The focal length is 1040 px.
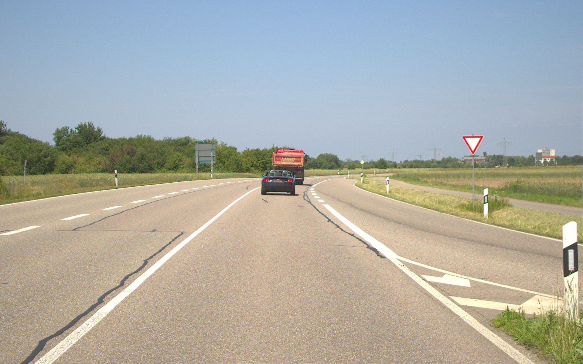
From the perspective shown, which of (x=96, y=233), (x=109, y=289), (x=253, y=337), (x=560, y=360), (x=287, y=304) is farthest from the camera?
(x=96, y=233)

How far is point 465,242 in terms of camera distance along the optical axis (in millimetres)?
21316

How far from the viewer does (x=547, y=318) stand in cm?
1035

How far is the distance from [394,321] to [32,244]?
1019 centimetres

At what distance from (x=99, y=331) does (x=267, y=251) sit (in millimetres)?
8607

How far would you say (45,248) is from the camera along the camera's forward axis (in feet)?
58.2

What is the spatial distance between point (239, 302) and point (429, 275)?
13.6ft

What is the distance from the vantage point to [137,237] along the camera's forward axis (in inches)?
817

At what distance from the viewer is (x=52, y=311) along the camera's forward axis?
10.5m

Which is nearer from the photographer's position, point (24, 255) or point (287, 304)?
point (287, 304)

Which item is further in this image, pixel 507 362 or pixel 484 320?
pixel 484 320

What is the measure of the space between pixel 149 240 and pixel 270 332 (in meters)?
10.8

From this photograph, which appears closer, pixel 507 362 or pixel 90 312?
pixel 507 362

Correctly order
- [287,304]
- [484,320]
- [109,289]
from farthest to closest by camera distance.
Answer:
1. [109,289]
2. [287,304]
3. [484,320]

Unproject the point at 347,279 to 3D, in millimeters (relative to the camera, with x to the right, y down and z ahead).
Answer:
(777, 1341, 13922)

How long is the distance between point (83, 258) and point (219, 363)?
859 centimetres

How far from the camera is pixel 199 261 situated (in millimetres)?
15953

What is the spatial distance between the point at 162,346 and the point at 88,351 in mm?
624

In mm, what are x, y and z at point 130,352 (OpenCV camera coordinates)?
(-1282, 1394, 8386)

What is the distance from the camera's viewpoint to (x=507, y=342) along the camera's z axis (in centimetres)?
917

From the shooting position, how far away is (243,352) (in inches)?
332

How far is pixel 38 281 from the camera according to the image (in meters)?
13.1

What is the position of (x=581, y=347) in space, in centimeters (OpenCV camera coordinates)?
(222, 128, 792)
